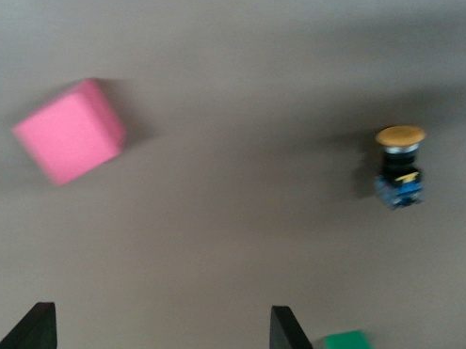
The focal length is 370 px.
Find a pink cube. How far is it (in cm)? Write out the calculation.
Location: (72, 131)
Edge pixels: (51, 102), (94, 168)
Span in pixels = √((94 - 51)² + (168 - 102)²) = 79 px
Real span ≈ 6.1 cm
Distance = focal length × real span / span in pixels = 370 × 6.1 / 79 = 28.6 cm
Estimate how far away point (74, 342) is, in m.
0.476
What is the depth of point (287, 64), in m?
0.332
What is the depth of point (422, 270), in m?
0.455
